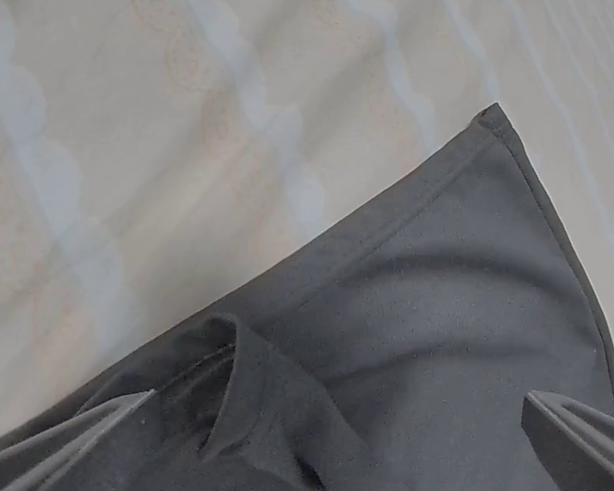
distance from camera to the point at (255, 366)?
Its depth is about 12.1cm.
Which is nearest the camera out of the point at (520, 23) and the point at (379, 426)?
The point at (379, 426) is the nearer one.
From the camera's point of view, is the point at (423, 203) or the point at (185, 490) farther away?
That would be the point at (423, 203).
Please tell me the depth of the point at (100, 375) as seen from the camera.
Estimated at 10.7cm.
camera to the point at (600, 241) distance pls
25.5cm or so.
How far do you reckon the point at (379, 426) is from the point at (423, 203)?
roughly 9.6cm
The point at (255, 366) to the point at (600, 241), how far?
Close to 28.1cm.
